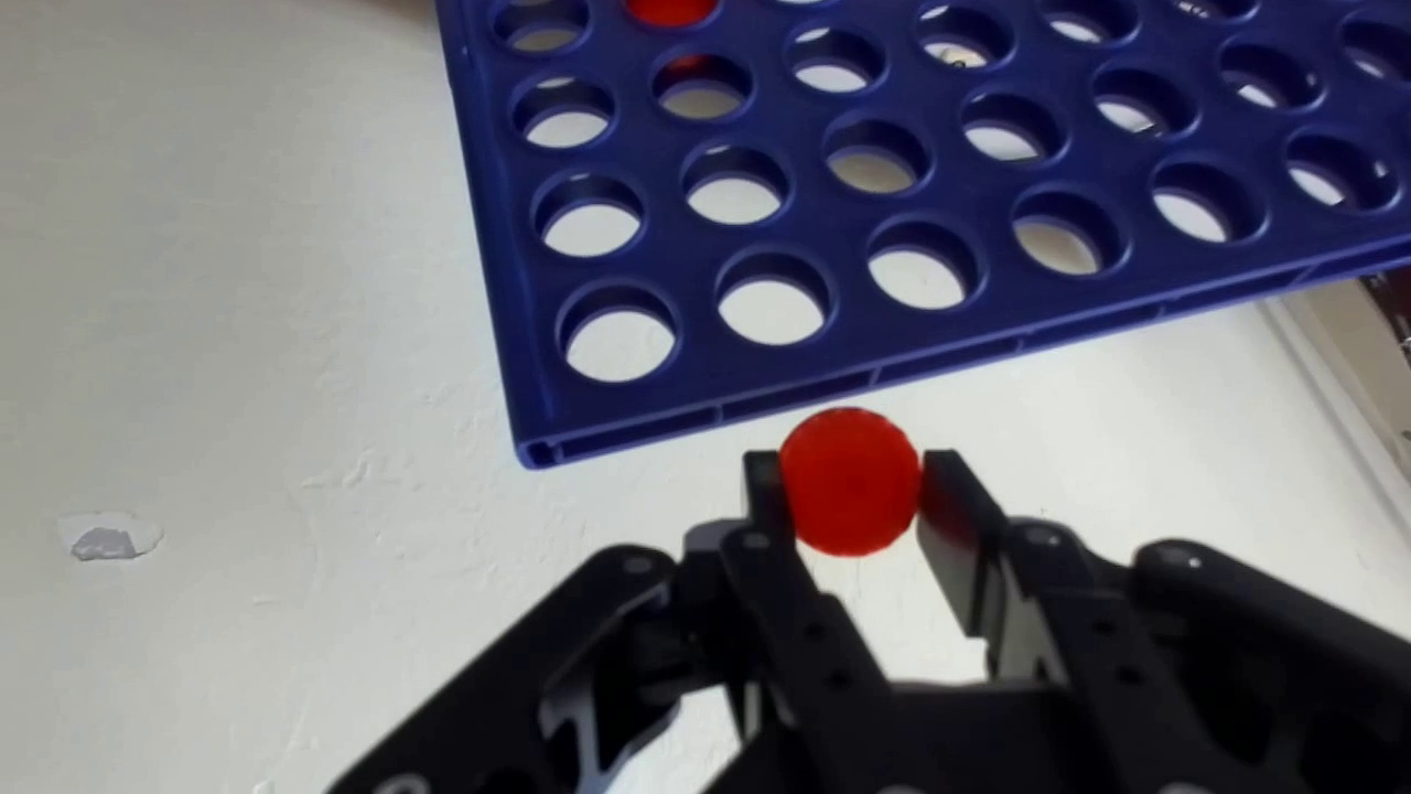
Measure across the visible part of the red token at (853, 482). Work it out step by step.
True span ≈ 2.9 cm
Edges: (837, 409), (870, 553)
Apparent span = √((870 - 837)² + (553 - 409)²) = 148 px
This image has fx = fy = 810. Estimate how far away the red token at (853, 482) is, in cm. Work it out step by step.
Distance from the camera = focal length · true span / apparent span = 810 · 2.9 / 148 = 15.9 cm
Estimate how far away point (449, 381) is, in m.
0.293
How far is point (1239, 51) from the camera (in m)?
0.206
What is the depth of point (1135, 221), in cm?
18.1
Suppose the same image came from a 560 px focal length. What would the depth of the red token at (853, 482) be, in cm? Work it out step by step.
Distance from the camera = focal length · true span / apparent span = 560 · 2.9 / 148 = 11.0 cm
